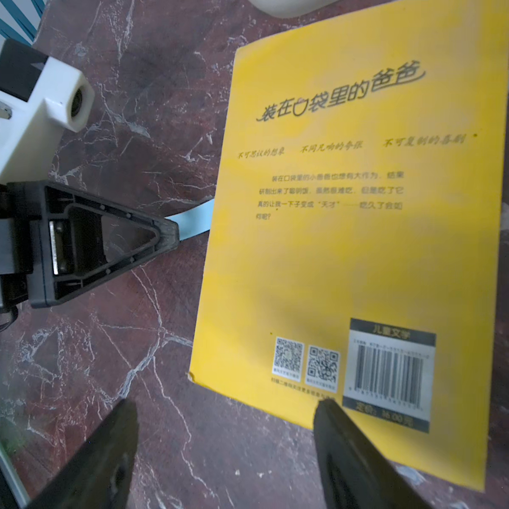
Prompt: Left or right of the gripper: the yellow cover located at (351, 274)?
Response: Right.

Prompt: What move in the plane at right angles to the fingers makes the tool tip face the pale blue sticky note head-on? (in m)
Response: Left 0.024 meters / up 0.012 meters.

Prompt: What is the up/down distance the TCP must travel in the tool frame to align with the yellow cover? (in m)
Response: Up 0.014 meters.

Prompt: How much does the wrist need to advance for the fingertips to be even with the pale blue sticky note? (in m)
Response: 0.133 meters.

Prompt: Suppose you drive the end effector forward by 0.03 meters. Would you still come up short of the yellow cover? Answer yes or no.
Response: Yes.

